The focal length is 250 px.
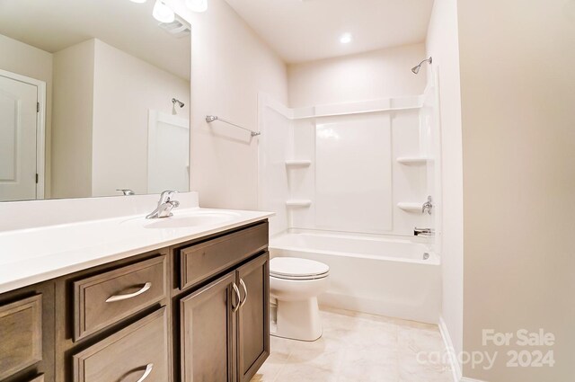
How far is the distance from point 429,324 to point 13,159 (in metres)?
2.55

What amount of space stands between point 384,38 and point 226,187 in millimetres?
2168

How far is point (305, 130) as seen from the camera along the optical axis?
311 cm

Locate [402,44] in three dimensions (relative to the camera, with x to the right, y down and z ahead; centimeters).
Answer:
(122, -154, 266)

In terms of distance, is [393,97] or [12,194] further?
[393,97]

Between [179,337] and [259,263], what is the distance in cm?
51

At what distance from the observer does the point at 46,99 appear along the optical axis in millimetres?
968

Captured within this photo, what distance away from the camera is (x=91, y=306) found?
0.57 meters

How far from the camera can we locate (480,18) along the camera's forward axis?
1.23m

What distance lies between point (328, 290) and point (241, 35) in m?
2.34

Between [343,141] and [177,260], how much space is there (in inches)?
97.3

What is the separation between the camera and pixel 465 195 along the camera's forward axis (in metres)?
1.26

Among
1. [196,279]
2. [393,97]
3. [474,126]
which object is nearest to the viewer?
[196,279]

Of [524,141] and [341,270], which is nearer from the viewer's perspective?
[524,141]

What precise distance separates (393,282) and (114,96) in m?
2.19

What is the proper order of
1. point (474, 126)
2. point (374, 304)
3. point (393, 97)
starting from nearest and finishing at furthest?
point (474, 126) → point (374, 304) → point (393, 97)

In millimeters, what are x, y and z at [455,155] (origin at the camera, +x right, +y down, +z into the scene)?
(934, -194, 1397)

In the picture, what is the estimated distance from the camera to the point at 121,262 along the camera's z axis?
64 centimetres

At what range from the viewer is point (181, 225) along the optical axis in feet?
4.19

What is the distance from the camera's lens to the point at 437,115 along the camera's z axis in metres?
1.85

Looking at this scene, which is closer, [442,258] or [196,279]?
[196,279]

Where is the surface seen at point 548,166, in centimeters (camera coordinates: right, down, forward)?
(118, -11, 114)

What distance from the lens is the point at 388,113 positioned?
2730mm
